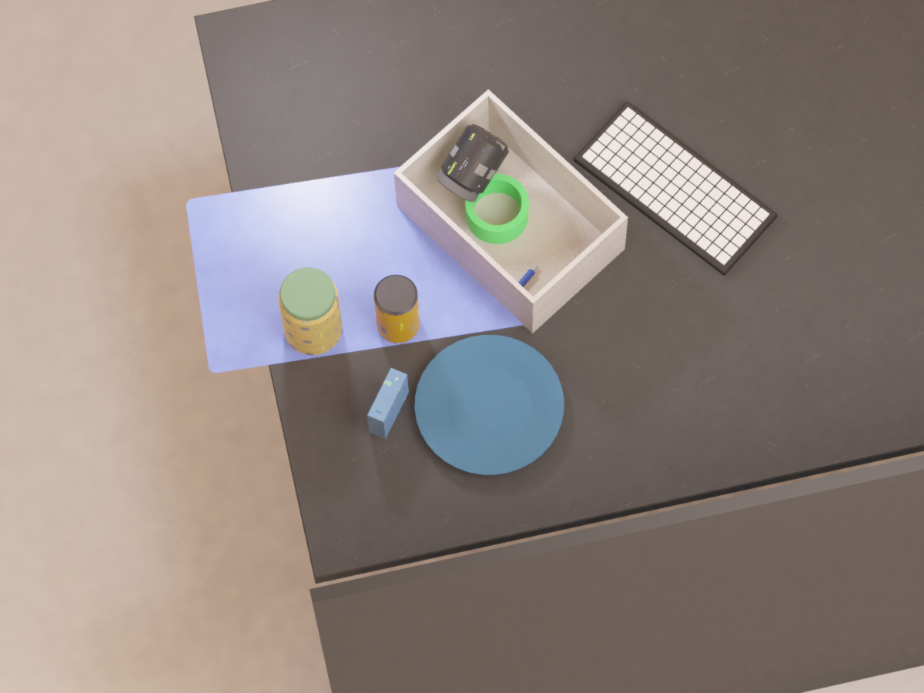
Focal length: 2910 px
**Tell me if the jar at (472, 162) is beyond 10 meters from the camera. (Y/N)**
N

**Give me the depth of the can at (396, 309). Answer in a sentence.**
It's 4.32 meters away.

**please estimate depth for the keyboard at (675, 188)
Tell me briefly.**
4.50 meters or so.

